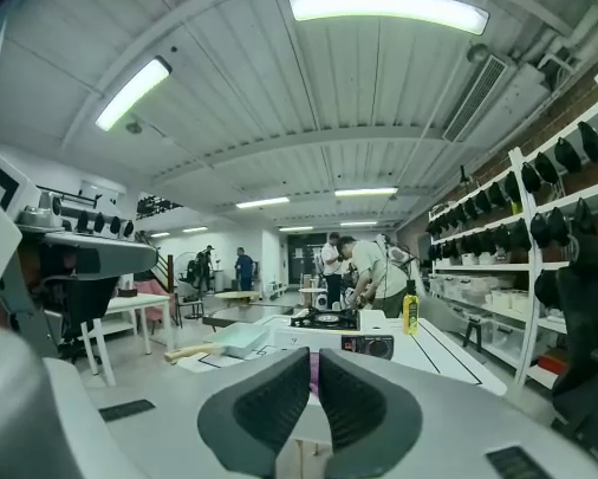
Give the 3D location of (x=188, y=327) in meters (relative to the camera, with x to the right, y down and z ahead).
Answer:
(-2.145, 1.600, 2.892)

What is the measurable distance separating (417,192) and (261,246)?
168.69 inches

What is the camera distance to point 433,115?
5.123 ft

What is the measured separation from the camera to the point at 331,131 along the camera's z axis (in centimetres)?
233.4

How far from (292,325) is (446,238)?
9.556ft

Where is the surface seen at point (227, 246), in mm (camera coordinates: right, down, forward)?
(-2120, 183, 5151)

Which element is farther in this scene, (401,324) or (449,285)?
(449,285)

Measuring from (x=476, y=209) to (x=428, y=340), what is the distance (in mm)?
2044

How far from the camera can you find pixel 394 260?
1.474m

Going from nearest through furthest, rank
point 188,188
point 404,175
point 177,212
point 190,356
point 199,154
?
point 190,356 → point 199,154 → point 404,175 → point 188,188 → point 177,212

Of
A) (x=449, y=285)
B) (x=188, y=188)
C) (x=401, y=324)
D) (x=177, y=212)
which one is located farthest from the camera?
(x=177, y=212)

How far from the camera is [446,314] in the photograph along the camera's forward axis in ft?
3.467

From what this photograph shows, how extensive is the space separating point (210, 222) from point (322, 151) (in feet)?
13.568

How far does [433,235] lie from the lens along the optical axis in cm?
269.1

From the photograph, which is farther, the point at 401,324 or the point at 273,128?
the point at 273,128

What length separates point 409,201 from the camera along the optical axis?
4271mm

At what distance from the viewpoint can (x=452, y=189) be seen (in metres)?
2.888

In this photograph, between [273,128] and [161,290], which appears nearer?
[273,128]

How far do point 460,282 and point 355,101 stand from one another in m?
2.595

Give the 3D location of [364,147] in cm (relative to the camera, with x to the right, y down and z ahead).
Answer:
(104.9, -154.9, 270.7)

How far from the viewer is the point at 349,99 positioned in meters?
1.831

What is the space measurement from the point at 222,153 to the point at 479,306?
4254 mm

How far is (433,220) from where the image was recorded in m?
2.629
